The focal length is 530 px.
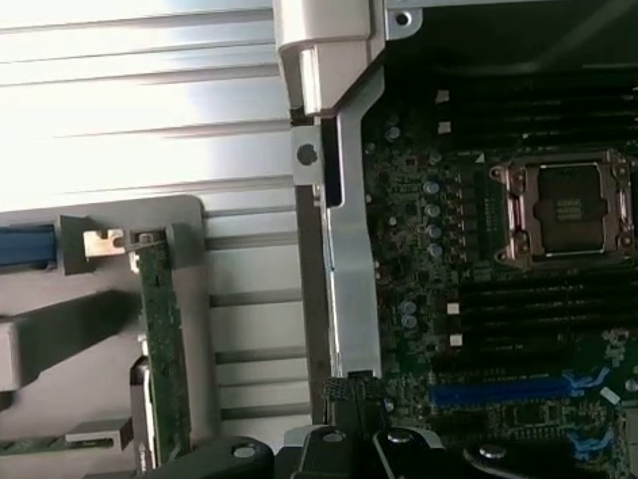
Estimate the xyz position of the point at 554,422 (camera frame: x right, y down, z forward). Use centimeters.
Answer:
(15.8, 12.2, 35.7)

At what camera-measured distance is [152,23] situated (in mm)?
367

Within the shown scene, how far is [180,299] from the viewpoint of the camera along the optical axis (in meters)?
0.367

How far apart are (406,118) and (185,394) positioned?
0.761ft

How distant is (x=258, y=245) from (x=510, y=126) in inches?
7.40

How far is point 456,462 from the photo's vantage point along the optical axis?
96mm

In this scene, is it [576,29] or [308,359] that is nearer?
[576,29]

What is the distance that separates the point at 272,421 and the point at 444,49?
0.266 m

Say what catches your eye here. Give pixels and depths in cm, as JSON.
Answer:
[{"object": "motherboard", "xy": [499, 336], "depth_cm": 35.3}]

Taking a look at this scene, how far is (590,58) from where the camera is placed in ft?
1.077

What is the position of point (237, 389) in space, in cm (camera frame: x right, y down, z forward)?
(-5.7, 10.3, 37.2)

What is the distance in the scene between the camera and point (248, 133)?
1.210 feet

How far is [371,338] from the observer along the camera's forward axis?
20.4cm

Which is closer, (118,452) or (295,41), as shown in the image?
(295,41)

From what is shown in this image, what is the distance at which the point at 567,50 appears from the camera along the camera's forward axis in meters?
0.311

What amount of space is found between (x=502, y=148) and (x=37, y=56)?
1.075 feet

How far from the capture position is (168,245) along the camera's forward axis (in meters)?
0.327

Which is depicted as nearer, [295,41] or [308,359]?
[295,41]
